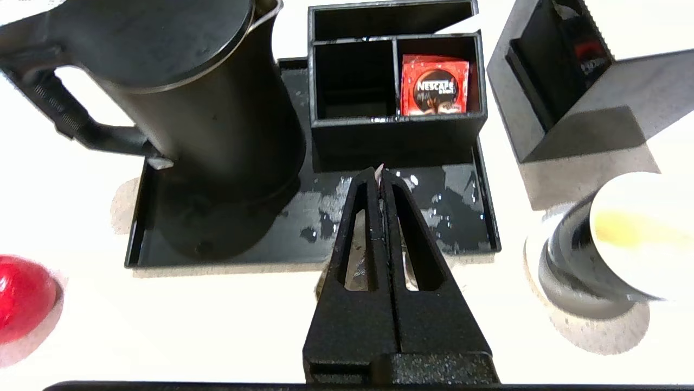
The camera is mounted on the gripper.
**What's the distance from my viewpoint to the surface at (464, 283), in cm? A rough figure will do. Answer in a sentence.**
Its depth is about 33 centimetres.

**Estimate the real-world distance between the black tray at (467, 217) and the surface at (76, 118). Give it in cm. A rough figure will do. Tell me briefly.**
Best guess: 35 centimetres.

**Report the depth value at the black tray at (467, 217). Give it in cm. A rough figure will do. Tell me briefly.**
34 centimetres, roughly.

